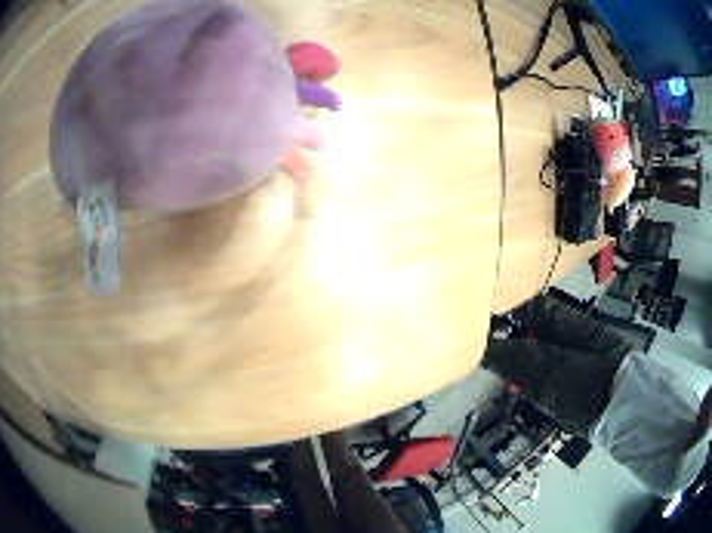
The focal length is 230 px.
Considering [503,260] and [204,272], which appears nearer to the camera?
[204,272]

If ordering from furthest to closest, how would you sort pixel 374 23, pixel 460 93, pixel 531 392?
1. pixel 531 392
2. pixel 460 93
3. pixel 374 23

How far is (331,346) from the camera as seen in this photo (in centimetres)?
20.4

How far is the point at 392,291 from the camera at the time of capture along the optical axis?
20.3cm

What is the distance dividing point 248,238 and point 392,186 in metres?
0.113

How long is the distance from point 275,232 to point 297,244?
0.018 m

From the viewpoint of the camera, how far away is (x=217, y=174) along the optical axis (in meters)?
0.073

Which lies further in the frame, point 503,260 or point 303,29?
point 503,260

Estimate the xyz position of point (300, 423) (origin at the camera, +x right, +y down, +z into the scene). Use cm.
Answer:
(-6.0, 17.6, 23.2)

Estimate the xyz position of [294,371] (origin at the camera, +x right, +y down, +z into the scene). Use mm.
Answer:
(-55, 96, 202)

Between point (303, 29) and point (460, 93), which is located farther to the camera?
point (460, 93)

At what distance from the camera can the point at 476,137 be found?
0.579 feet

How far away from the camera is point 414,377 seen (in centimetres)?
25.7

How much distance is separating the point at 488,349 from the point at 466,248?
84.2 cm

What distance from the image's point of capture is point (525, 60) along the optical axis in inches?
8.11

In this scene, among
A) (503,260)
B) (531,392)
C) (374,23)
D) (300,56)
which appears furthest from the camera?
(531,392)

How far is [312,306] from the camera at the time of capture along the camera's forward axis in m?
0.185

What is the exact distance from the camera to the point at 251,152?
7.6cm

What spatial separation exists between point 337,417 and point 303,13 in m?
0.377

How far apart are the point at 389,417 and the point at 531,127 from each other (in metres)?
1.846

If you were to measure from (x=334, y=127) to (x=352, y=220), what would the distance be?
0.225 feet

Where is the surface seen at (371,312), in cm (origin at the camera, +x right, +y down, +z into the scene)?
(1.3, 4.1, 20.4)

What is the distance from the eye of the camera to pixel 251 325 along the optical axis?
6.87 inches
